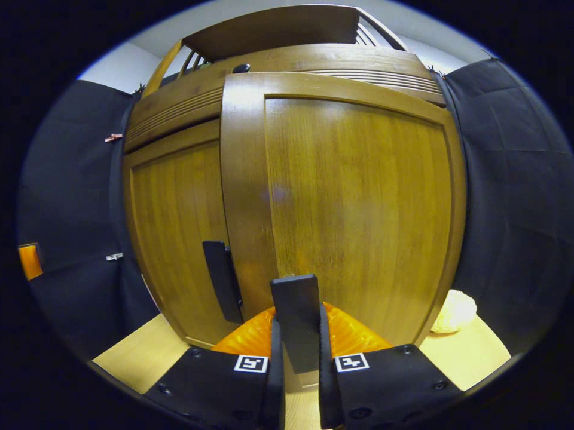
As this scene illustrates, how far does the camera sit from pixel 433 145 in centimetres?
12.1

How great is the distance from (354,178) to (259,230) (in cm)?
7.6

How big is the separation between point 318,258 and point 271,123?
0.368 feet

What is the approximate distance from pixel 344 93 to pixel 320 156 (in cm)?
6.2

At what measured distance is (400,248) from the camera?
141 millimetres

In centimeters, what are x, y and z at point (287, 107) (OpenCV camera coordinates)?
(-0.1, -8.4, 11.4)

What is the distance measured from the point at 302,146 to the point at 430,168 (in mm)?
111

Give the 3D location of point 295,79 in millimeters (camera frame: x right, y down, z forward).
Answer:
(4, -114, 108)

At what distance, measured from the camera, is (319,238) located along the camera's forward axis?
0.425 ft

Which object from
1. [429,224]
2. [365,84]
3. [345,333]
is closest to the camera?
[345,333]

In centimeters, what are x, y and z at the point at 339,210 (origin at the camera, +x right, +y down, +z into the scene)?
(3.6, -0.4, 12.8)

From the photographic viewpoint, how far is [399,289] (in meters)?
0.148

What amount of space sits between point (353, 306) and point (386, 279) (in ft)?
0.132

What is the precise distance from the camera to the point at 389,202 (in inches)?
5.07

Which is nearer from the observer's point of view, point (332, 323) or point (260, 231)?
point (332, 323)

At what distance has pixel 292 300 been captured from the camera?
4.06 inches

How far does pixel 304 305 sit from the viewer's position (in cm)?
10.4

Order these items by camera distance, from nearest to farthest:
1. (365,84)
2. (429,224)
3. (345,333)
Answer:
(345,333)
(365,84)
(429,224)

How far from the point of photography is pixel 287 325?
0.102m

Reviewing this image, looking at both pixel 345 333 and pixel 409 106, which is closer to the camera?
pixel 345 333

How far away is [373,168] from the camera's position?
12.3 cm

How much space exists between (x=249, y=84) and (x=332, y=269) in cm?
16.9
